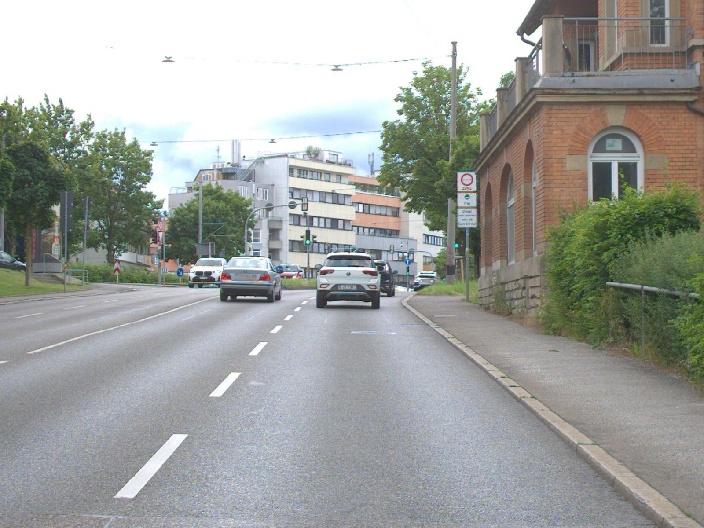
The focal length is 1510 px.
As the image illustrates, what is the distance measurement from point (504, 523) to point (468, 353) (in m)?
14.0

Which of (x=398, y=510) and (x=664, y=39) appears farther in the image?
(x=664, y=39)

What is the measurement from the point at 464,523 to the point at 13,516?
99.6 inches

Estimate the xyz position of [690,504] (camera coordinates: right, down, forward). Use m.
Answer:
(1.98, 1.40, 8.83)

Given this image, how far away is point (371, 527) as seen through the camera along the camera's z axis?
835 cm

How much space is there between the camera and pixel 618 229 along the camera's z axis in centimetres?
2246

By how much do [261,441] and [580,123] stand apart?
1773 centimetres

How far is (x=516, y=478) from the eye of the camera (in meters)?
10.2

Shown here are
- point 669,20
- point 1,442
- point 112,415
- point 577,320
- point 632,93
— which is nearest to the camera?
point 1,442

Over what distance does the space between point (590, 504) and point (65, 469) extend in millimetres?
3575

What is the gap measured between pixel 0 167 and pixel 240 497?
46309 millimetres

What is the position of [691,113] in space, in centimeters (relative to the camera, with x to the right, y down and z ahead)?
(646, -284, 2855)

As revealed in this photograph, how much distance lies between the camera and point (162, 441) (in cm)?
1162

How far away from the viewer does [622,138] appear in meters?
28.7

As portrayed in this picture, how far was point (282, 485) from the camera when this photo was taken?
9644 millimetres

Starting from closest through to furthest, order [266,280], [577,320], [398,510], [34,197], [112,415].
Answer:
[398,510], [112,415], [577,320], [266,280], [34,197]

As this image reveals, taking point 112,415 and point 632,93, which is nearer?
point 112,415

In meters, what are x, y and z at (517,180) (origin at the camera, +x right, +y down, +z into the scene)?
(4.01, -2.02, 36.58)

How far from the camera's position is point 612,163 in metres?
28.7

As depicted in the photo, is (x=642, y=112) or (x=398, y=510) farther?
(x=642, y=112)

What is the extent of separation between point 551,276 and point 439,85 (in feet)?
161

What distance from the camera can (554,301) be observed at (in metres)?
26.5

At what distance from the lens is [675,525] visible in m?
8.19
